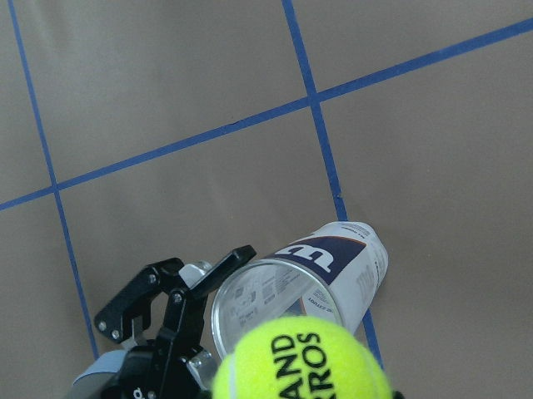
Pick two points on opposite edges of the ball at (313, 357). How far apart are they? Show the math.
True span ≈ 5.2 cm
Opposite edges: (225, 357), (373, 357)
Apparent span = 373 - 225 = 148 px
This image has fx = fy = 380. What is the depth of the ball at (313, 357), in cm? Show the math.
Distance from the camera = focal length * true span / apparent span = 380 * 5.2 / 148 = 13.4 cm
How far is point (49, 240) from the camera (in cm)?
55.8
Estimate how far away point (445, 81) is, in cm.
34.3
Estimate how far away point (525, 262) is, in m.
0.332
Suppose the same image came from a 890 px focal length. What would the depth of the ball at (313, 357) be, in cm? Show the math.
Distance from the camera = focal length * true span / apparent span = 890 * 5.2 / 148 = 31.3 cm
